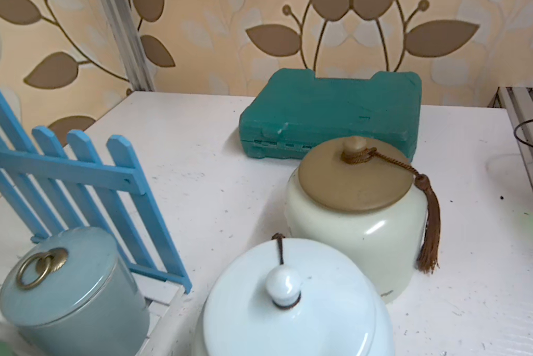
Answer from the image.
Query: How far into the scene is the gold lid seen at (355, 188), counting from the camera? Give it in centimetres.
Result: 28 cm.
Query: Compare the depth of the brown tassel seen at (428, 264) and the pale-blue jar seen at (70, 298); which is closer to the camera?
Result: The pale-blue jar.
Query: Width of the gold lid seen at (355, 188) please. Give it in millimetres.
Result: 84 mm.
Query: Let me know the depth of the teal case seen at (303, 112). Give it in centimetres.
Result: 49 cm.
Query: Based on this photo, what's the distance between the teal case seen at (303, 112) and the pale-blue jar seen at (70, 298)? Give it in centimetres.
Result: 35 cm.
